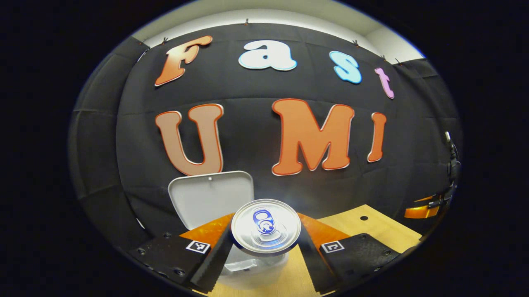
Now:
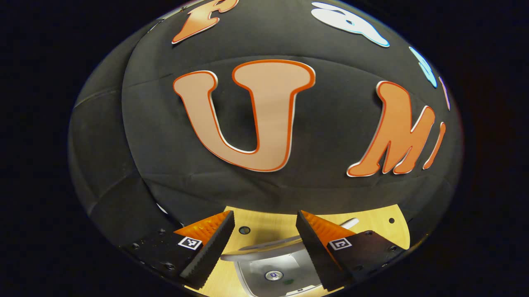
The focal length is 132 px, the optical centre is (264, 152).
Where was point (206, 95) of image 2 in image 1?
[175, 127]
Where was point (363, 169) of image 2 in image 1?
[286, 168]
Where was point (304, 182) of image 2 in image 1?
hidden
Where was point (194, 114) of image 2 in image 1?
[167, 140]
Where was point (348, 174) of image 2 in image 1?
[274, 173]
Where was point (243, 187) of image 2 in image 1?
hidden
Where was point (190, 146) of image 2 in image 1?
[163, 163]
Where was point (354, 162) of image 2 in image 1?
[275, 162]
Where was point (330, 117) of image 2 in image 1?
[244, 133]
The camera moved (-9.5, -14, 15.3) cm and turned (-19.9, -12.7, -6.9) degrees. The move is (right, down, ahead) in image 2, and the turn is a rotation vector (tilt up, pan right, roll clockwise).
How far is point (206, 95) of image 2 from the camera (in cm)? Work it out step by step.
In image 1: (175, 127)
Lens distortion: too large to triangulate
Estimated depth ≈ 25.0 cm
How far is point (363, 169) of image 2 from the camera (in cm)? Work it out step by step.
In image 1: (286, 168)
Lens distortion: too large to triangulate
Estimated depth ≈ 30.7 cm
